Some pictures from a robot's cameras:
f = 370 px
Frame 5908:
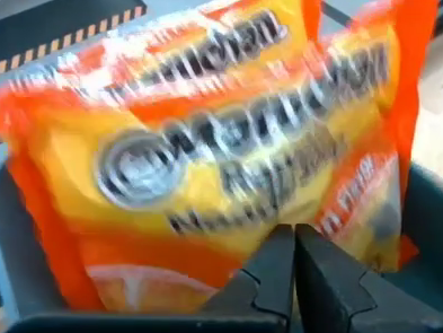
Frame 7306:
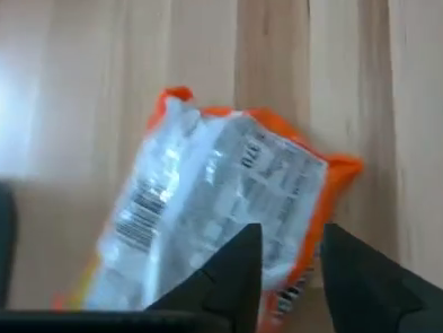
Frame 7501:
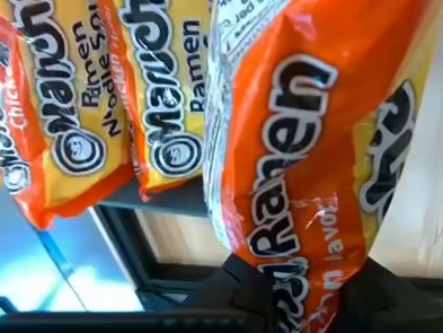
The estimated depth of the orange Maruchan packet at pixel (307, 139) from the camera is 5.9cm.
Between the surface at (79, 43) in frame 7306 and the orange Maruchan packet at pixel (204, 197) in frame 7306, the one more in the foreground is the orange Maruchan packet at pixel (204, 197) in frame 7306.
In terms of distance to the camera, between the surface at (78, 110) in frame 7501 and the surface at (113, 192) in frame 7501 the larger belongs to the surface at (113, 192) in frame 7501.
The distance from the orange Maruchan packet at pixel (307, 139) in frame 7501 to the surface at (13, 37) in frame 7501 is 11.2cm.
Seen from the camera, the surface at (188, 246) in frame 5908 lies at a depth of 9.5cm.
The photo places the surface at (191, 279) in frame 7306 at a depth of 7.0cm.
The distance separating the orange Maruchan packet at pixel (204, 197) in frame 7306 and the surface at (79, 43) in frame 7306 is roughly 16.0cm.
